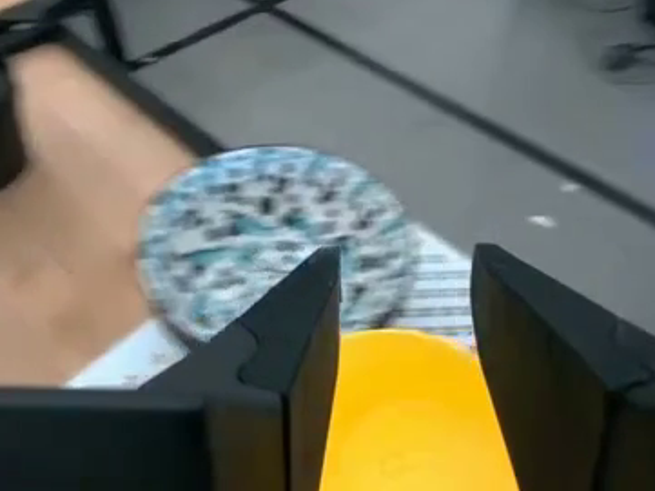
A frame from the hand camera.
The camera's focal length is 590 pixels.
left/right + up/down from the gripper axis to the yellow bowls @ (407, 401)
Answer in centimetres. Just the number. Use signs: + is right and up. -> [1.4, -10.8]
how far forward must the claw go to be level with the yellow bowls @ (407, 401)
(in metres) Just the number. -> 0.084
